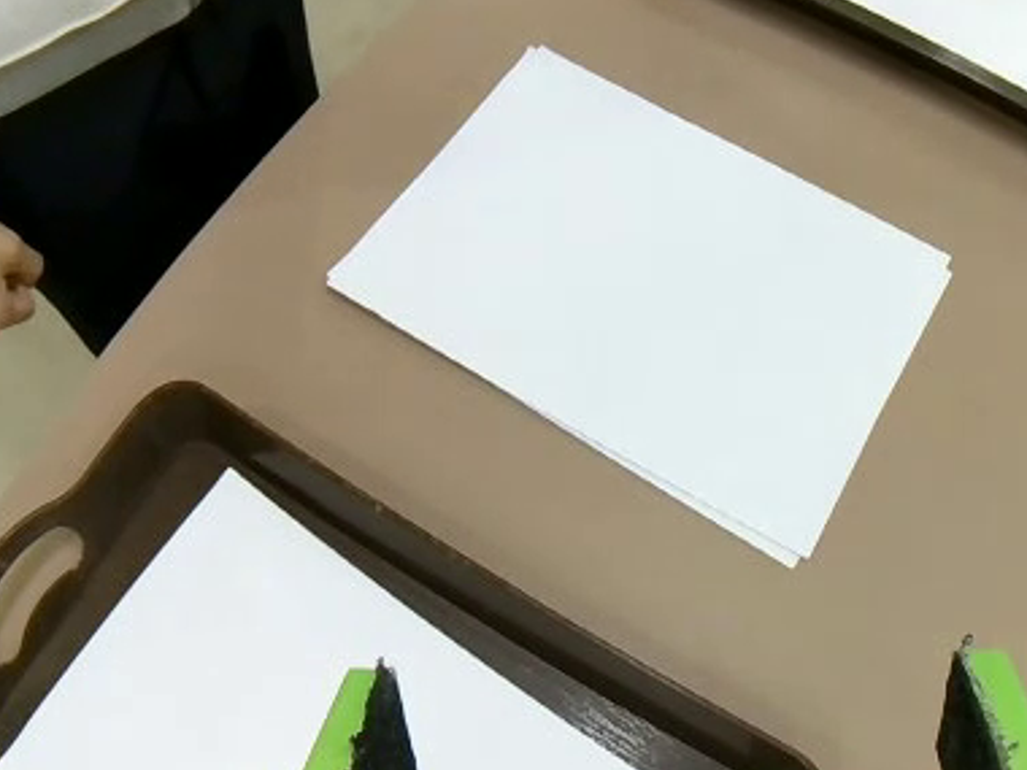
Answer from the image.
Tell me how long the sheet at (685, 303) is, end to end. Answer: Probably 29.4 centimeters.
